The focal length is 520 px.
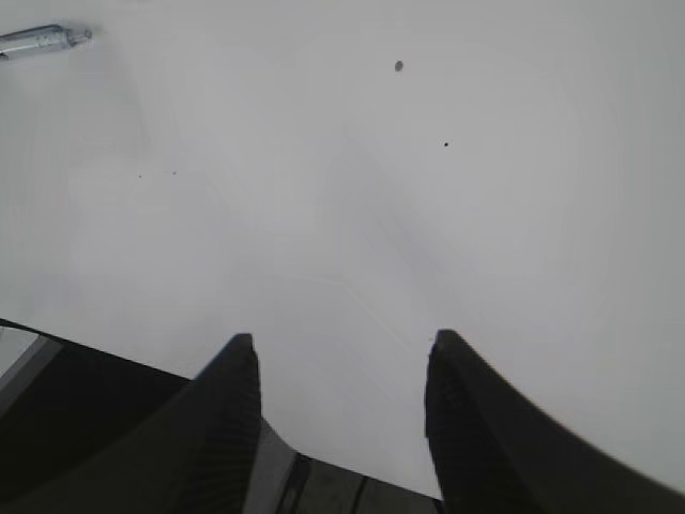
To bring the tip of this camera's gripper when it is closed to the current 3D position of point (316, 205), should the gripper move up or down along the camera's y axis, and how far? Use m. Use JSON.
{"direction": "up", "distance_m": 0.046}

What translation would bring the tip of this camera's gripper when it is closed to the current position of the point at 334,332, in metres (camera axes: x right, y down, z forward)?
(-0.006, 0.038, 0.224)

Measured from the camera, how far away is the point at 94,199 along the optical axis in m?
0.344

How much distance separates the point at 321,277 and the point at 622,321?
0.196 meters

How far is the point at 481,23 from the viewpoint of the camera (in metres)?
0.334

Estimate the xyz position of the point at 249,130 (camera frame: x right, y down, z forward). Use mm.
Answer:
(-61, -69, 340)

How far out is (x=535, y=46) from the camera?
1.096 feet

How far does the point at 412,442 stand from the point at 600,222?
18.8cm

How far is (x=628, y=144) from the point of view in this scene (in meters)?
0.336

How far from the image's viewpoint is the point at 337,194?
34.1cm

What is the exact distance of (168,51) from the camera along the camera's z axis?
339mm

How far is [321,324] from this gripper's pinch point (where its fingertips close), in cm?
22.7

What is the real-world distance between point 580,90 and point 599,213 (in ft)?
0.259

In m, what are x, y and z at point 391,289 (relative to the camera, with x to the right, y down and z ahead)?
(0.030, 0.035, 0.344)

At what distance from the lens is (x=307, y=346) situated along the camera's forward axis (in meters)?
0.346

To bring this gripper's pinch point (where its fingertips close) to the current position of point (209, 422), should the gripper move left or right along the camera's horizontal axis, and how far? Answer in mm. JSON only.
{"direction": "left", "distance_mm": 20}

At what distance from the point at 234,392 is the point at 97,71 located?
1.024ft

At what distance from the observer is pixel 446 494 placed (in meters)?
0.102

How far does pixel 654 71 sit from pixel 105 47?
0.348 meters

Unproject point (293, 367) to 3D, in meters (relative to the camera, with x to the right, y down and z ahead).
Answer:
(-0.034, 0.086, 0.347)

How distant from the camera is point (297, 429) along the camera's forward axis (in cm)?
34.8

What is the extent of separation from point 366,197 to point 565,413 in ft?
0.628
